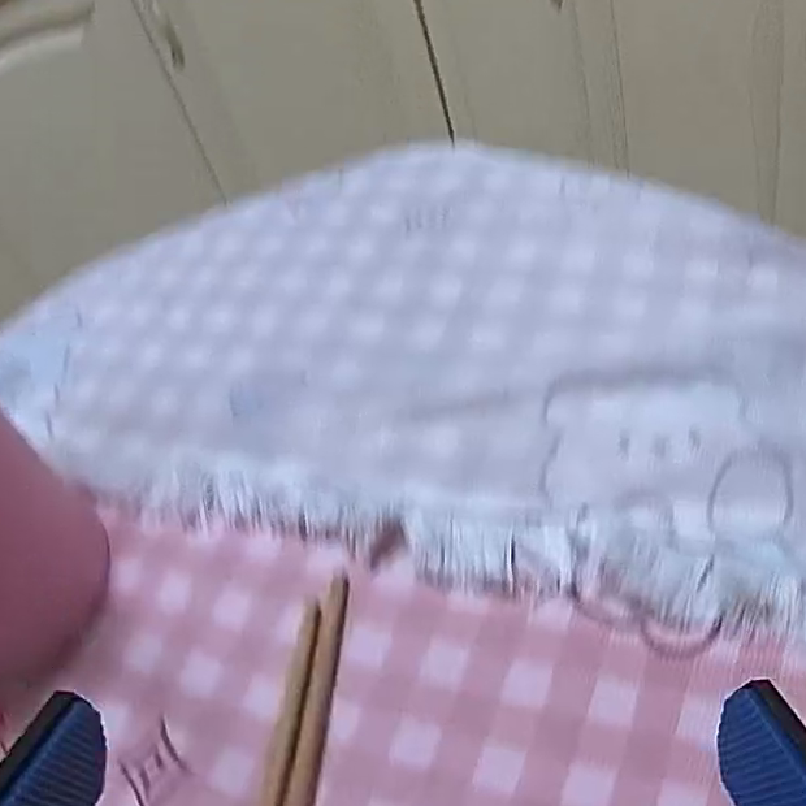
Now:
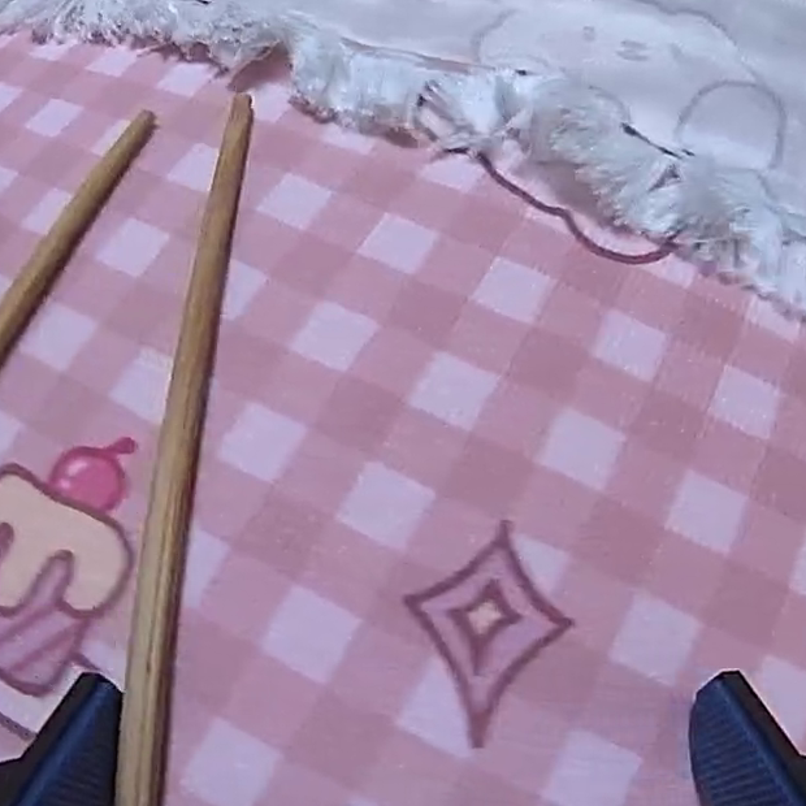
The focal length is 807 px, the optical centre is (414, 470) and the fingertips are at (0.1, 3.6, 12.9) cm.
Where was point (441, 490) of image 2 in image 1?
out of view
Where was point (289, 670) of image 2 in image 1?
out of view
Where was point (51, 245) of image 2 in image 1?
[284, 731]
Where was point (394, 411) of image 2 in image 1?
out of view
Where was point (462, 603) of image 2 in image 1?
out of view
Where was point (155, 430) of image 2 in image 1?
out of view
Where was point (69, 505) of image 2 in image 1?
out of view
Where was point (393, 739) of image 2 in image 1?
out of view
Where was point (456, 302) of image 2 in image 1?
[577, 721]
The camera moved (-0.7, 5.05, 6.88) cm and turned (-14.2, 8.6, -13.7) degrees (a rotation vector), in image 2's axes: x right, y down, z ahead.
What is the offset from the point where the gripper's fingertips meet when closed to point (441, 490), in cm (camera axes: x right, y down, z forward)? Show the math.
In image 1: out of view, so can't triangulate
Depth ≈ 13.2 cm
Right of the camera = (x - centre x) · depth / focal length = (441 - 414) · 13.2 / 807 = 0.4 cm
Down from the camera = (y - centre y) · depth / focal length = (490 - 470) · 13.2 / 807 = 0.3 cm
From the fingertips = (right, down, depth) - fingertips = (0.4, 0.3, 13.2) - (0.1, 3.6, 12.9) = (0.3, -3.3, 0.3) cm
If I closed now, would that point be between the fingertips? no
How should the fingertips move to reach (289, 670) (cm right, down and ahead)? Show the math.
In image 1: out of view, so can't triangulate
Depth ≈ 11.9 cm
Right of the camera = (x - centre x) · depth / focal length = (289 - 414) · 11.9 / 807 = -1.8 cm
Down from the camera = (y - centre y) · depth / focal length = (670 - 470) · 11.9 / 807 = 2.9 cm
From the fingertips = (right, down, depth) - fingertips = (-1.8, 2.9, 11.9) - (0.1, 3.6, 12.9) = (-1.9, -0.7, -1.0) cm
If I closed now, would that point be between the fingertips? maybe
